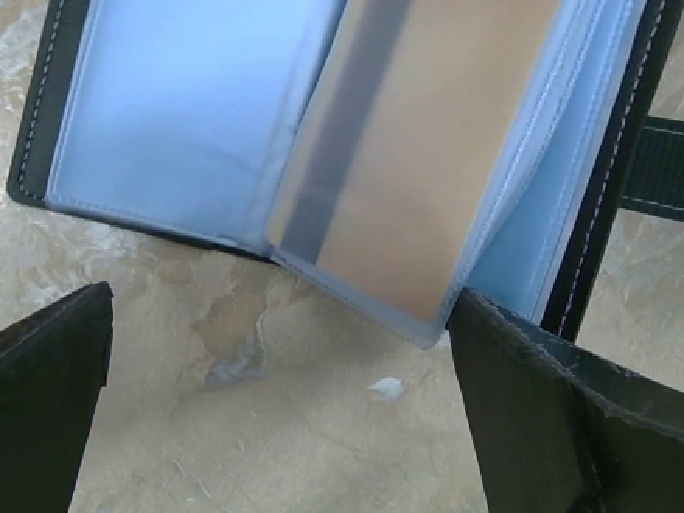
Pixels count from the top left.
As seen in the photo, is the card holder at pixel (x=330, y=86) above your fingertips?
yes
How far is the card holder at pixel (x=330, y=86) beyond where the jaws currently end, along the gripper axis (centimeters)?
4.9
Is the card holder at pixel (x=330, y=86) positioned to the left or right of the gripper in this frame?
right
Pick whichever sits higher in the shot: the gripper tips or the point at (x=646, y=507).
the gripper tips
